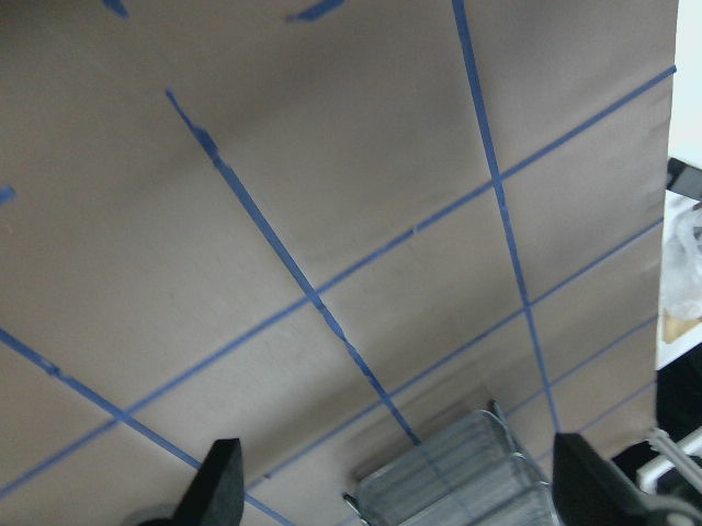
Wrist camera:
Point 459,172 nearer to the lens than point 120,182? True or false?
Answer:
False.
Depth to point 318,386, please. [cm]
Answer:
57.7 cm.
How far back is point 339,500 relative to point 138,342, as seen by the camera (cm)?
Answer:
23.8 cm.
Point 472,163 is how far from the camera (cm)?
Answer:
50.8 cm.
Tell me how far into the scene point 408,100 sits, measured from the camera. [cm]
Answer:
44.9 cm.
